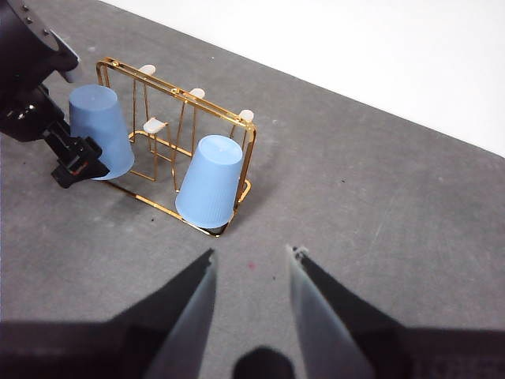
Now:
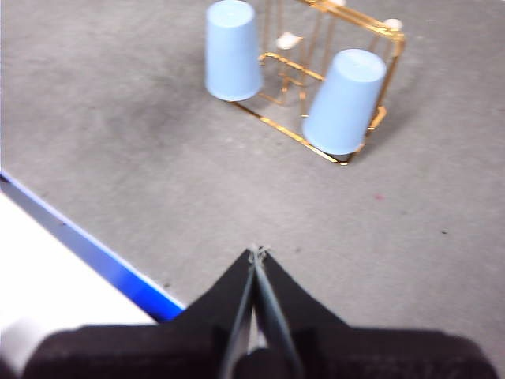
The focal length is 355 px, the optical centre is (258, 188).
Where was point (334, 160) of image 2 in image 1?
[208, 233]
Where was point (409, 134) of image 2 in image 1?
[272, 204]
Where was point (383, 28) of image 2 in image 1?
[238, 120]
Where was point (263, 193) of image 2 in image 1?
[136, 273]
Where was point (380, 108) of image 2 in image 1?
[247, 182]
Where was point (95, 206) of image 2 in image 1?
out of view
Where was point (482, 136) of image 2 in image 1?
[330, 204]
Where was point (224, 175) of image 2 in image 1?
[91, 258]
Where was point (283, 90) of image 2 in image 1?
[155, 167]
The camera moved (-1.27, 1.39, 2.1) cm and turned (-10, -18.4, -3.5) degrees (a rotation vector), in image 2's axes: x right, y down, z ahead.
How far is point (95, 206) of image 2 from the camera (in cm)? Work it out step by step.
Same point in image 1: out of view, so can't triangulate
Estimated depth ≈ 46.8 cm
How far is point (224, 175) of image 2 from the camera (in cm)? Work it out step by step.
Same point in image 1: (91, 258)
Lens distortion: small
Corrected for the turn = (91, 258) rotated by (10, 18.4, 3.5) degrees = (216, 185)
Disparity in y = 185 - 175 = 10 px
Pixels from centre = 185 - 188 = -3 px
Depth = (focal length · move down - pixels from centre · move ahead) / disparity = (355 · 1.39 - (-3) · 2.1) / 10 = (493.45 - (-6.3)) / 10 = 499.75 / 10 = 50.0 cm
